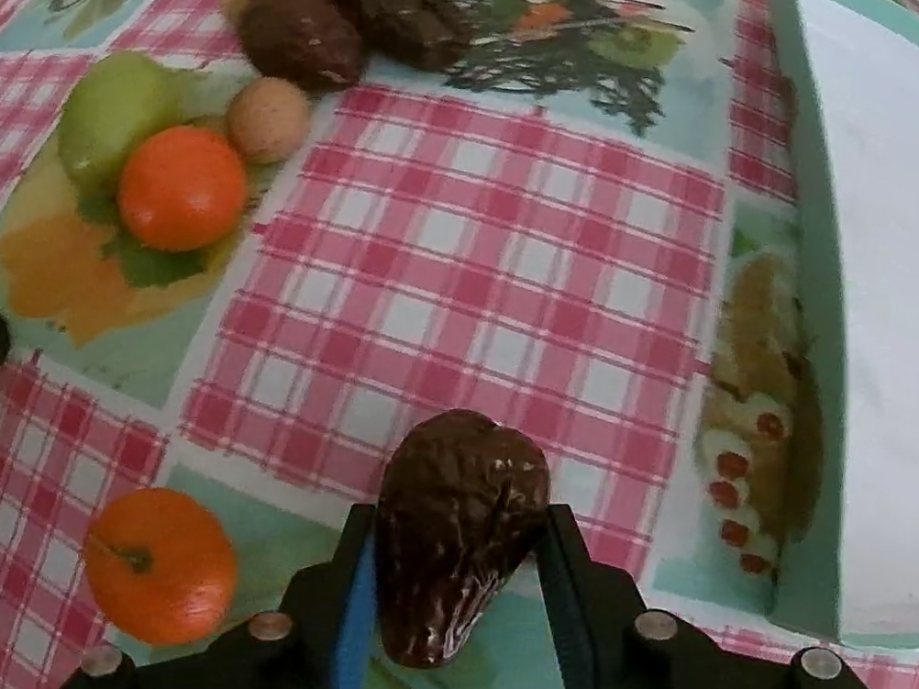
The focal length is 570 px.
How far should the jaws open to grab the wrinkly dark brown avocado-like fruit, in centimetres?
Best guess: 3.0 cm.
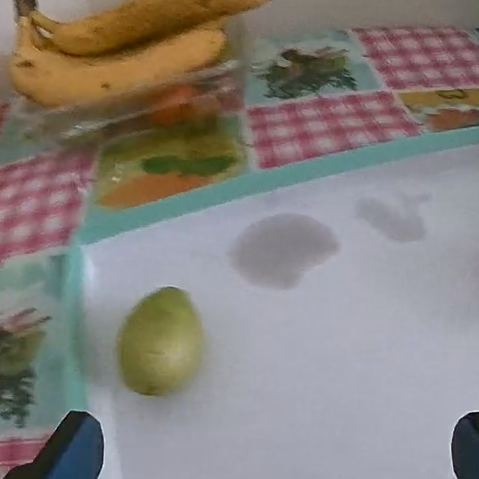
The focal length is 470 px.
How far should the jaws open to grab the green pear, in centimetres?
Best guess: 4.0 cm.
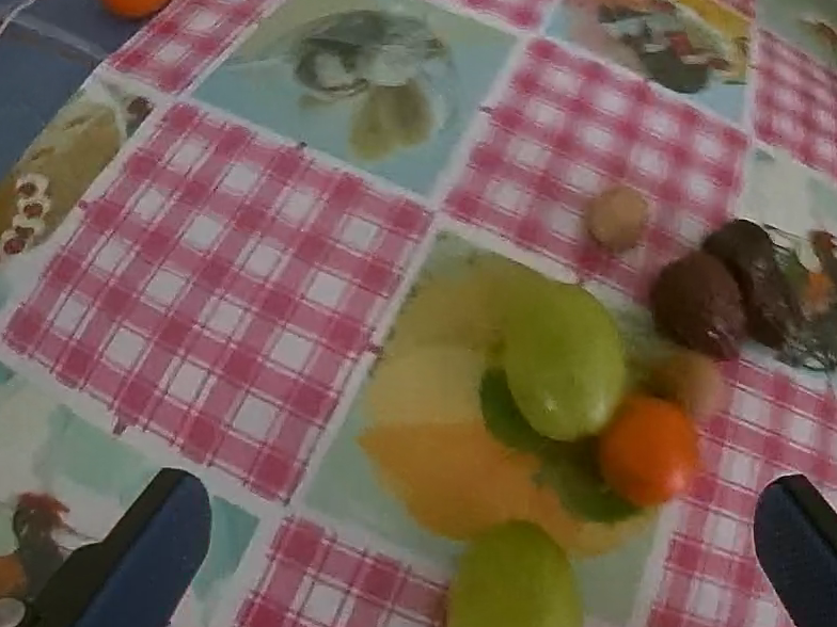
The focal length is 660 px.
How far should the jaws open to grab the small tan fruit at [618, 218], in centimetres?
Best guess: 2.9 cm.
